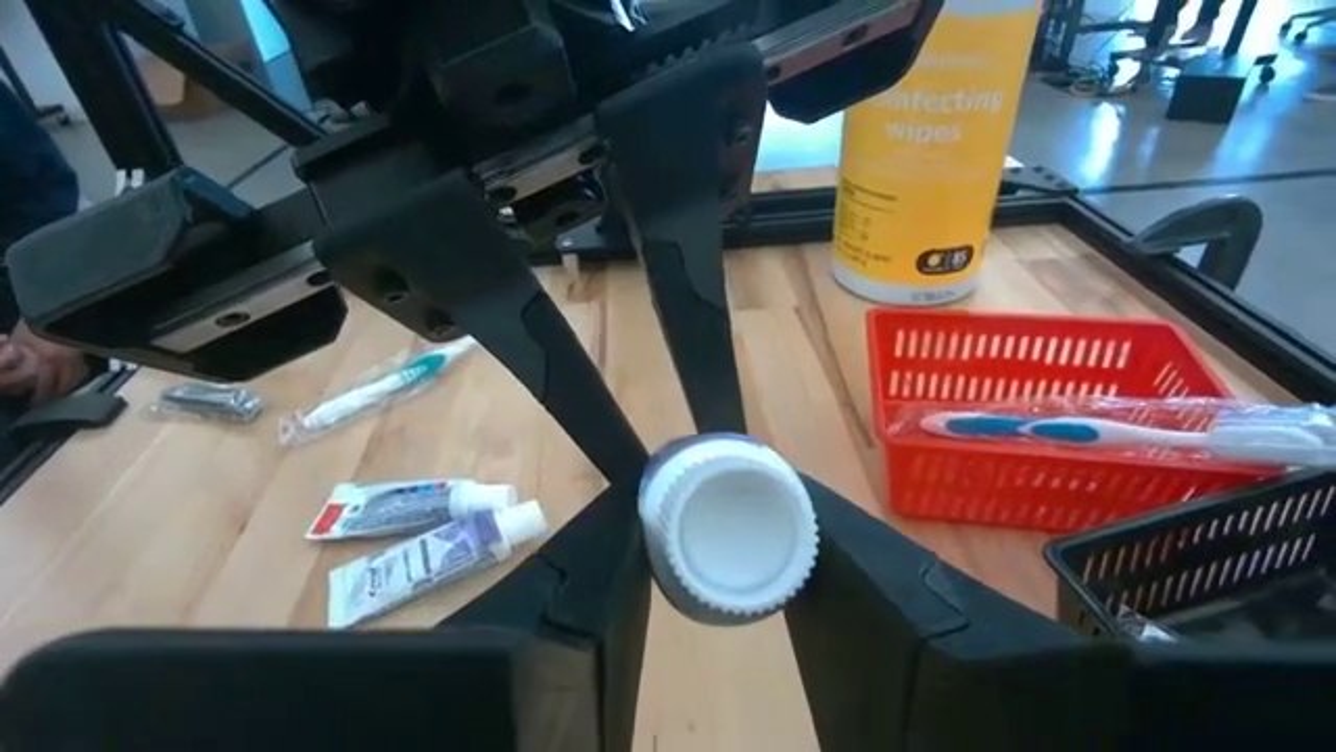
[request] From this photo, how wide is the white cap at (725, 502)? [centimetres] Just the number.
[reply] 2.1
